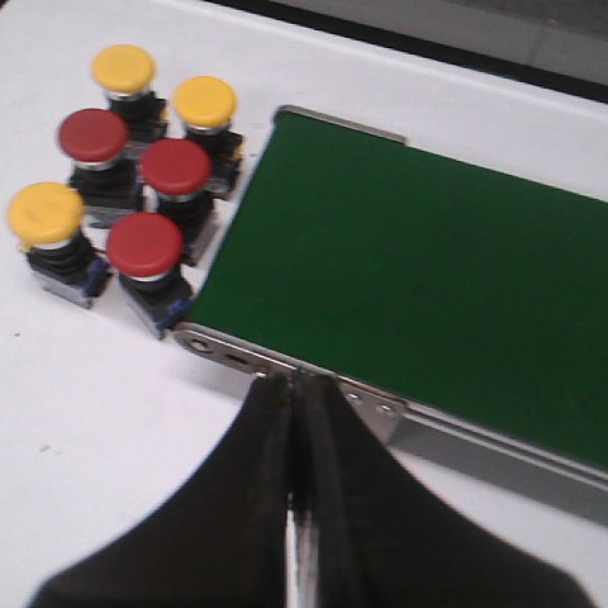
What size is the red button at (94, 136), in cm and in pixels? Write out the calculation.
Real size ≈ 3.7 cm
Endpoints: (58, 136), (128, 136)
Size in pixels = 128 - 58 = 70 px
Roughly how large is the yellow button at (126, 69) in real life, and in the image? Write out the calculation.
Real size ≈ 3.6 cm
Endpoints: (91, 69), (155, 69)
Size in pixels = 155 - 91 = 64 px
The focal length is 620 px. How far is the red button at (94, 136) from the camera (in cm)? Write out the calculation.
Distance from the camera = focal length · real size / size in pixels = 620 · 3.7 / 70 = 32.8 cm
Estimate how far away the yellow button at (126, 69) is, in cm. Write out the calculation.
Distance from the camera = focal length · real size / size in pixels = 620 · 3.6 / 64 = 34.9 cm
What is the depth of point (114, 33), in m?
0.49
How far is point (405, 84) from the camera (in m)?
0.49
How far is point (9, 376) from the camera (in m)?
0.35
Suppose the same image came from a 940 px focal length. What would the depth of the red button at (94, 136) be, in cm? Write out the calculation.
Distance from the camera = focal length · real size / size in pixels = 940 · 3.7 / 70 = 49.7 cm
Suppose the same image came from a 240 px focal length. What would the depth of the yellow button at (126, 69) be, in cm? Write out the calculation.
Distance from the camera = focal length · real size / size in pixels = 240 · 3.6 / 64 = 13.5 cm
